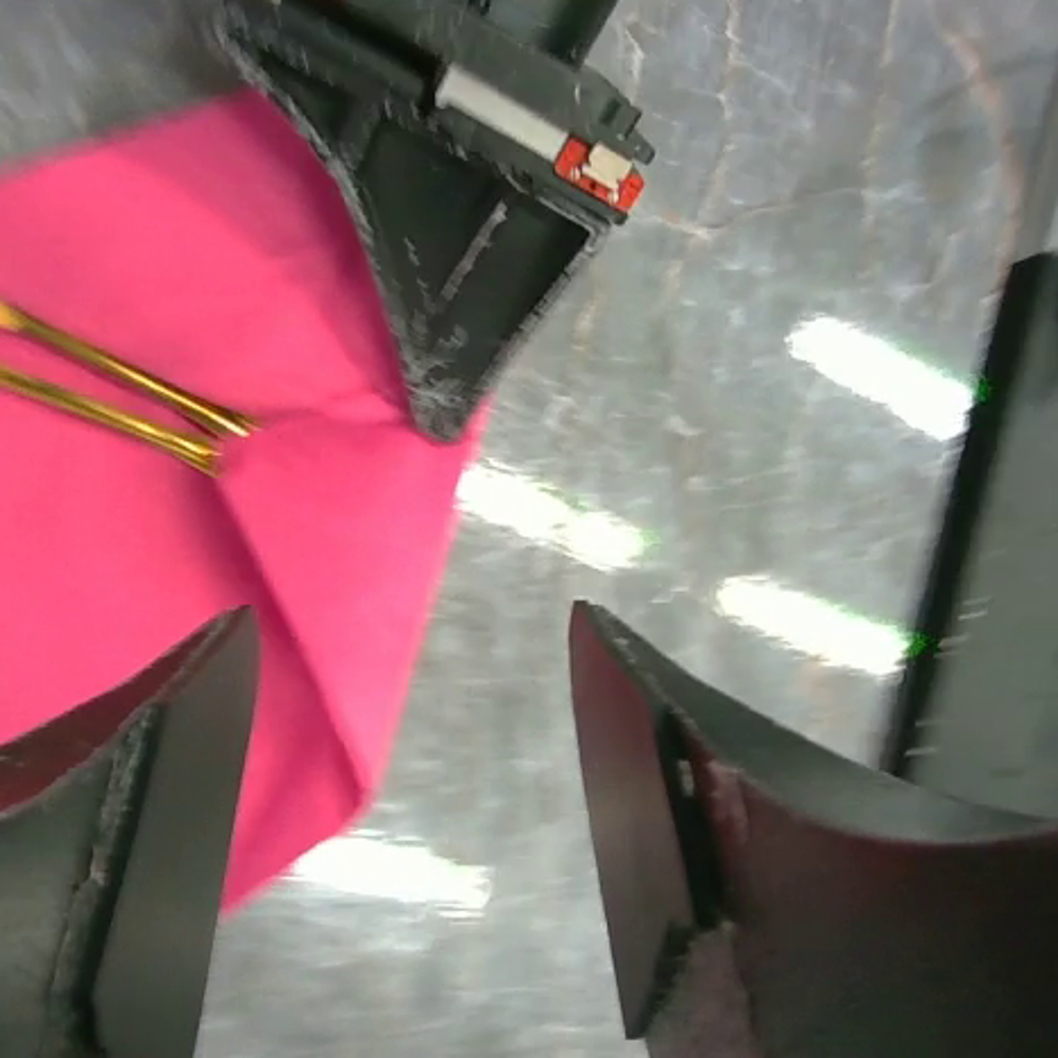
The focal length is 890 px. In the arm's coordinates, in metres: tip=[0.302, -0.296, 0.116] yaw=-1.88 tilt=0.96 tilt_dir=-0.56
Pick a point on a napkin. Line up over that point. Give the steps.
Napkin: pixel (26, 560)
Spot straight below the gripper: (294, 600)
Gap right in the image ~ -0.069 m
Gap up in the image ~ 0.012 m
Image right, in the arm's axes = (cos(yaw), sin(yaw)) = (cos(-1.88), sin(-1.88)) = (-0.304, -0.953)
Image up, in the arm's axes = (-sin(yaw), cos(yaw)) = (0.953, -0.304)
Move = gap right * image right + gap up * image up = -0.069 * (-0.304, -0.953) + 0.012 * (0.953, -0.304) = (0.032, 0.062) m
Goal = tip + move = (0.302, -0.296) + (0.032, 0.062) = (0.334, -0.234) m
Length of the move = sqrt(0.032**2 + 0.062**2) = 0.070 m
Lined up to begin with (within 0.02 m)? 0.070 >= 0.02, so no
